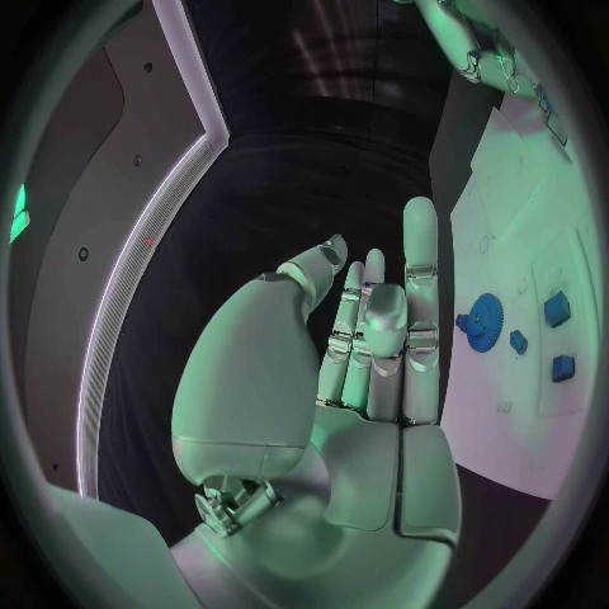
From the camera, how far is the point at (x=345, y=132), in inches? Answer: I'd say 34.6 in.
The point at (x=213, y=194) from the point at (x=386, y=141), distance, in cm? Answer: Somewhere around 111.8 cm.
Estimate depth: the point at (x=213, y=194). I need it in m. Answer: Somewhere near 0.946 m.
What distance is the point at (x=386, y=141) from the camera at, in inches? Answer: About 31.7 in.
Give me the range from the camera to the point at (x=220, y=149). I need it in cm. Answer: Roughly 111.6 cm from the viewpoint.
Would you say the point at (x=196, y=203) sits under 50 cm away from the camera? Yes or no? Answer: No.
